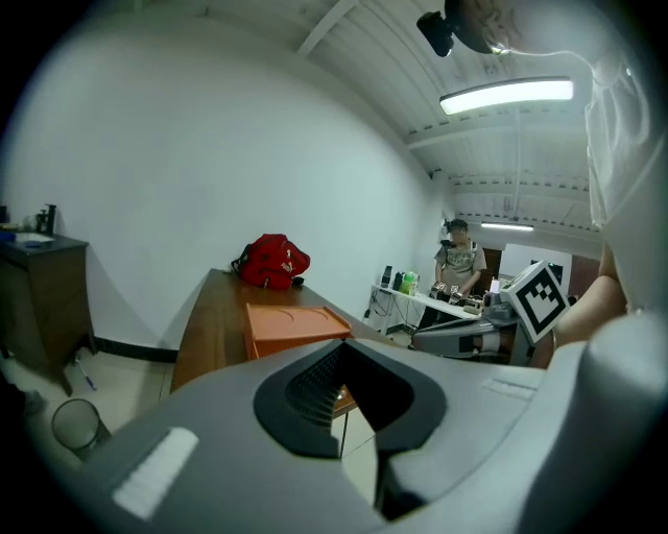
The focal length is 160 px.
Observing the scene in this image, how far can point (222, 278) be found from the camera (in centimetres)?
70.6

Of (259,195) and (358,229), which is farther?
(358,229)

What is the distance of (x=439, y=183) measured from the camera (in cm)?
220.8

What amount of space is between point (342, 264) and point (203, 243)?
41.98 inches

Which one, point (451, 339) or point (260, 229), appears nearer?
point (451, 339)

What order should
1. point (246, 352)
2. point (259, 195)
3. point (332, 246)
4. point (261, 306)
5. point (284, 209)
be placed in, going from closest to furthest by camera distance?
point (246, 352) < point (261, 306) < point (259, 195) < point (284, 209) < point (332, 246)

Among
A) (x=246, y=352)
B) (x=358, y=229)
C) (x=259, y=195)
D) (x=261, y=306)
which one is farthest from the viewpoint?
(x=358, y=229)

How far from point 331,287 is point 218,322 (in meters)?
1.06

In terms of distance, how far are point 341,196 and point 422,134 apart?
1.57m

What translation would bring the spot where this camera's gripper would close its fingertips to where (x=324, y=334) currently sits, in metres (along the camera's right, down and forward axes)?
(-0.035, 0.100, 0.227)

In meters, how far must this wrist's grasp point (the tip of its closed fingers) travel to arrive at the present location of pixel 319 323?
0.29

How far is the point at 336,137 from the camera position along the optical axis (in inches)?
43.84

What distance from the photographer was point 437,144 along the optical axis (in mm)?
1661

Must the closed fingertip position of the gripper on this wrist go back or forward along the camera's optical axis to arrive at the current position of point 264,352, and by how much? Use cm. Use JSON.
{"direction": "forward", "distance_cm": 15.2}

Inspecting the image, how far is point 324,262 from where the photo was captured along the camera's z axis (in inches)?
50.54

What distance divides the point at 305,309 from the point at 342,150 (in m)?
1.35

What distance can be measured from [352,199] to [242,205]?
2.940 feet

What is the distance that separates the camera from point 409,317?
230.9 cm

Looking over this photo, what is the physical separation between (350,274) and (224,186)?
3.962 ft

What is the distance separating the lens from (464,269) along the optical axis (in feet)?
4.66

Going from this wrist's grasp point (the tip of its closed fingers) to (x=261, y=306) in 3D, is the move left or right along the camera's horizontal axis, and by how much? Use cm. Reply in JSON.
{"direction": "left", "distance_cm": 20.3}

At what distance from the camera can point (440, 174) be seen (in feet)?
7.20

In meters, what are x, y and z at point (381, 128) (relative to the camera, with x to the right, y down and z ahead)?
(0.512, -1.555, 1.407)

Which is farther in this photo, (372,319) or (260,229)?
(372,319)

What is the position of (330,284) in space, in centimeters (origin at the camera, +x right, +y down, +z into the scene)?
(-5.0, 15.7, 136.0)

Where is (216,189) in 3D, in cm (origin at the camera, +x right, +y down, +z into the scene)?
(-69.5, -45.0, 73.5)

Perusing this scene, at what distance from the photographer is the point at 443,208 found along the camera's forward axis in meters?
2.23
